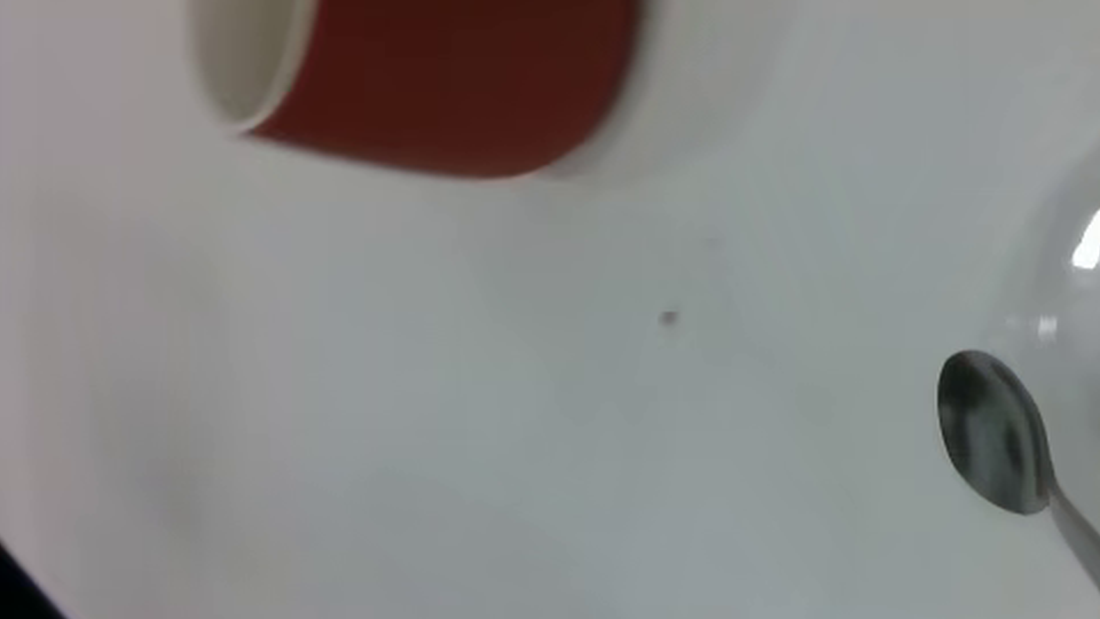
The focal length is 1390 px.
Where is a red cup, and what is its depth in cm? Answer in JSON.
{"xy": [434, 21], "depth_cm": 31.7}
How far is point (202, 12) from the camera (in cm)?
35.4
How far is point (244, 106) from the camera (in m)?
0.344
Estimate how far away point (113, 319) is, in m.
0.687
